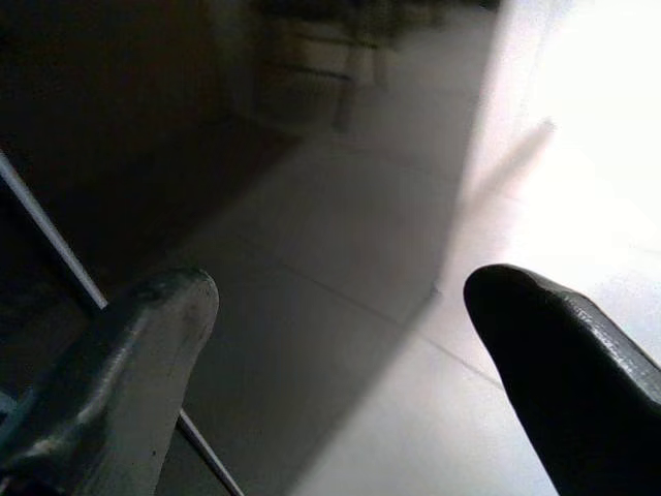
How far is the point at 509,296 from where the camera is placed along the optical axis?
0.09 m

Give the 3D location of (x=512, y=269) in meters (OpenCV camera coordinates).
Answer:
(0.040, 0.006, 0.090)

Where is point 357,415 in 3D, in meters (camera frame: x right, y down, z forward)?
(0.053, 0.333, 0.806)

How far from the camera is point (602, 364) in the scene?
6.3 centimetres

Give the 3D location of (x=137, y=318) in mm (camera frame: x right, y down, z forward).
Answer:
(-33, 13, 70)

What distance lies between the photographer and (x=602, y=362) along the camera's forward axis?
0.06 metres

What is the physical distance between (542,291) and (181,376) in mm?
73

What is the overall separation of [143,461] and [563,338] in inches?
2.87

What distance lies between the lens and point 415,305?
86.7 centimetres

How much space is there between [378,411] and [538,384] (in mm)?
790

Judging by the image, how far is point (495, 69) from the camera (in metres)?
0.61

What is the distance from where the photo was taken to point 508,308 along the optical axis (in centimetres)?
8.7

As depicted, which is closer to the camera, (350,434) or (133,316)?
(133,316)

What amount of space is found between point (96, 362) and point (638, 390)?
3.05 inches

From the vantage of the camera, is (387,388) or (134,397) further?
(387,388)

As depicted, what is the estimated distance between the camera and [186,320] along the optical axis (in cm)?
8.7

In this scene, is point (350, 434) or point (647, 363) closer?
point (647, 363)

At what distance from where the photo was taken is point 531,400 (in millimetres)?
83

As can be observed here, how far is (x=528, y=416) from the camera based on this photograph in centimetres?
8.4

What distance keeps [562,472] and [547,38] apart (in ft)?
3.35
